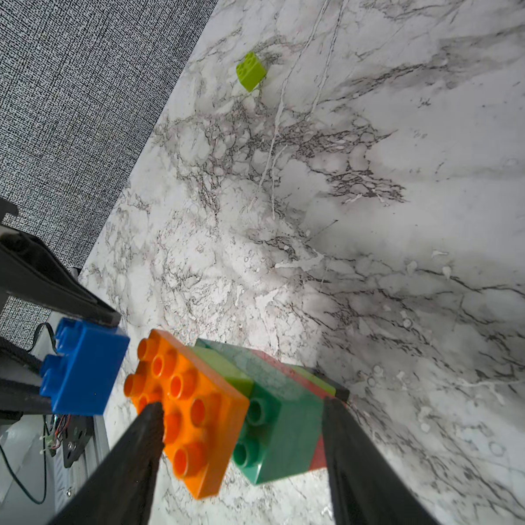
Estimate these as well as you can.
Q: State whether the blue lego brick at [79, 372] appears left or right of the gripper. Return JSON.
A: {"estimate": "left"}
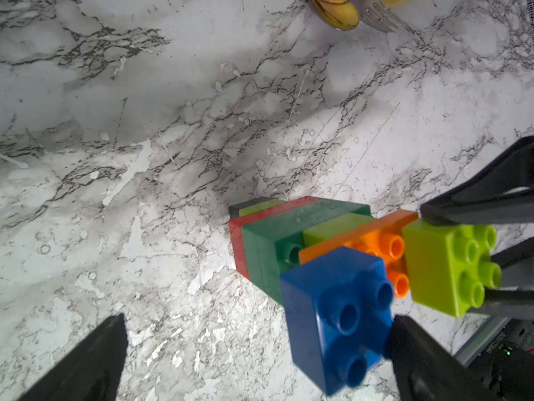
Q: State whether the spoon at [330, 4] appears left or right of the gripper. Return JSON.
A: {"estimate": "right"}
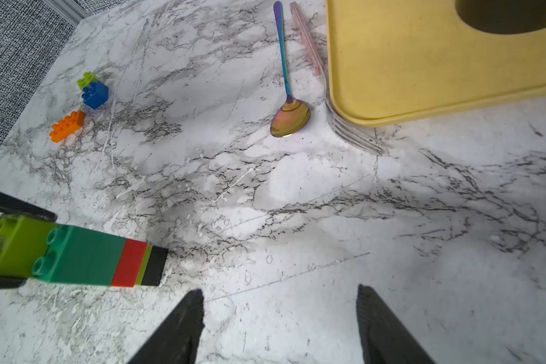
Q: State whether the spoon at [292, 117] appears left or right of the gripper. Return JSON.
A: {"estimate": "right"}
